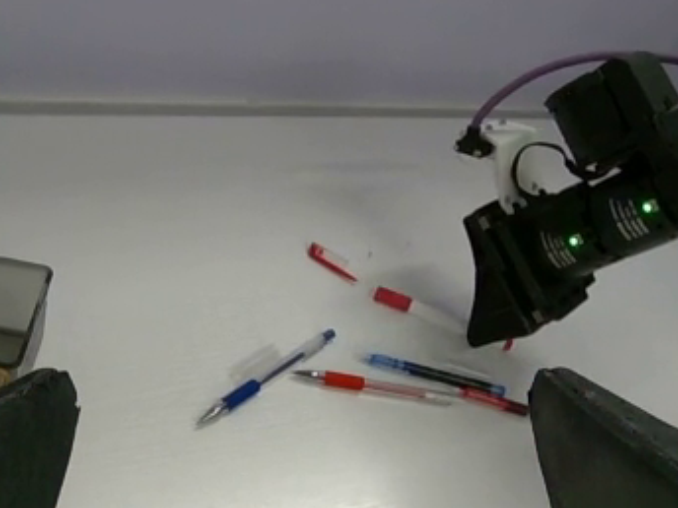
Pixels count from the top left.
How much more distant than pixel (152, 416) is pixel (16, 77)?
=> 18.9 centimeters
Is pixel (456, 449) farther from the camera than pixel (265, 24)? Answer yes or no.
=> no
Compute the norm of the vector from pixel (265, 24) to pixel (576, 83).
=> 35.6 centimeters
What is the Euclidean distance between pixel (590, 154) and pixel (294, 473)?
=> 27.7 centimeters
Give me the range from the camera to pixel (590, 154).
=> 48.6 centimeters
Work out how far pixel (294, 473) is from the camera's viewpoint.
=> 49.8 centimeters
distance pixel (456, 449) and pixel (16, 77)
=> 49.2 centimeters
What depth would a depth sensor at the camera report for pixel (576, 83)?
=> 48.3 centimeters
